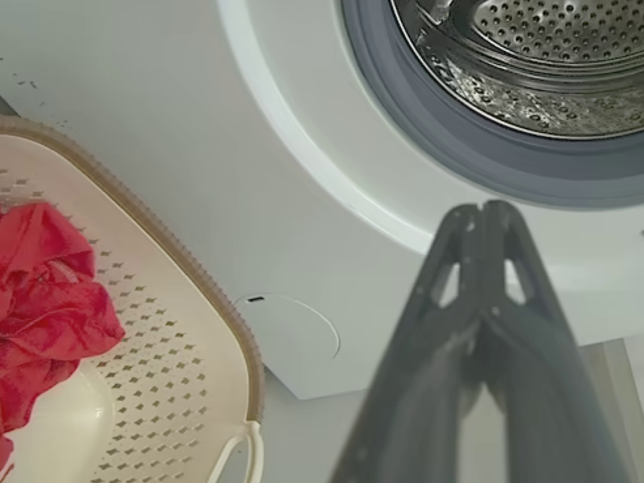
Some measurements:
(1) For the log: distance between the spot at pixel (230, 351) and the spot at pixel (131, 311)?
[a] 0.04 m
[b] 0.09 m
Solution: [b] 0.09 m
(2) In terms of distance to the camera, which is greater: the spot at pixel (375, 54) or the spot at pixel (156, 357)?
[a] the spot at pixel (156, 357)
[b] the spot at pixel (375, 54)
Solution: [a] the spot at pixel (156, 357)
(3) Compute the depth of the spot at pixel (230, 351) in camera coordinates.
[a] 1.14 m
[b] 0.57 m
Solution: [b] 0.57 m
